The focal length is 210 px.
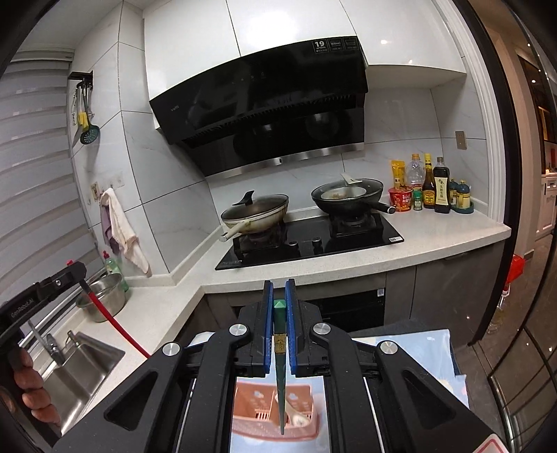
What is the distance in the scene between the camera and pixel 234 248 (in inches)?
38.29

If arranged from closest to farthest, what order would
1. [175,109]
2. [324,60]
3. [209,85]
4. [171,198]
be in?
[324,60], [209,85], [175,109], [171,198]

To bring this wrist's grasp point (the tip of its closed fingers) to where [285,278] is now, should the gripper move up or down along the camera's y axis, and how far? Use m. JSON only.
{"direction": "down", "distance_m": 0.112}

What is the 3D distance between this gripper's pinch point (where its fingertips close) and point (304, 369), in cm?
6.8

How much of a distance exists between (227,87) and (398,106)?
0.915 metres

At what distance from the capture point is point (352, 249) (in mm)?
763

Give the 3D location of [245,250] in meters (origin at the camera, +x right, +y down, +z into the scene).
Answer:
(-0.155, 0.074, 0.957)

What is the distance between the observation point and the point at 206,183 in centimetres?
123.3

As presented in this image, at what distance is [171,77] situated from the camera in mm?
661

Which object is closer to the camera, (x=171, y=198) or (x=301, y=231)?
(x=171, y=198)

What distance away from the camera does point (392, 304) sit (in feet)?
2.350

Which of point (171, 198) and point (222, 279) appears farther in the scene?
point (171, 198)

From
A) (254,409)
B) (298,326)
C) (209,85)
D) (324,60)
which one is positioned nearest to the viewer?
(298,326)

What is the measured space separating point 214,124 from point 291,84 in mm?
358

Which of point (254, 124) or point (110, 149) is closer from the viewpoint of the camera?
point (110, 149)

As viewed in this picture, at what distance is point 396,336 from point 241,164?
1044mm

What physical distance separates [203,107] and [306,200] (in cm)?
74.1

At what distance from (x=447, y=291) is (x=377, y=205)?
49.3cm

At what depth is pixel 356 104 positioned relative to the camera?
31.07 inches

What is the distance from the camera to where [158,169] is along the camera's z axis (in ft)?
2.667

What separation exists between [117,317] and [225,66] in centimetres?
107.4

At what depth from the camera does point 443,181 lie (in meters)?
0.767

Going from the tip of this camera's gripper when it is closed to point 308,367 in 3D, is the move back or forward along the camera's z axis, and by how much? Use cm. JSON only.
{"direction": "back", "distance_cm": 6.7}

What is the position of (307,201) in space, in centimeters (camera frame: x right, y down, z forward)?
(15.5, -18.3, 121.2)

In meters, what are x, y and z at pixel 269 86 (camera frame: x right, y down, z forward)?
(-0.038, -0.559, 0.682)

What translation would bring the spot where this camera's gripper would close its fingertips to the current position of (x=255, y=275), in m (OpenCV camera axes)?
(-0.090, 0.112, 0.630)

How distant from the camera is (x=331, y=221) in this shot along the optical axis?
102.3 cm
